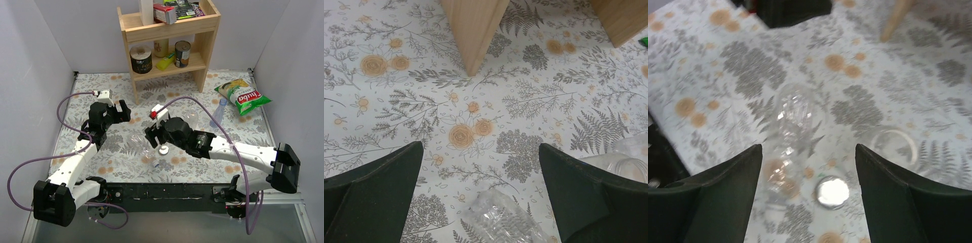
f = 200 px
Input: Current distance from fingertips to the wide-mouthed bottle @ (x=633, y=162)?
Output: Around 21.5 cm.
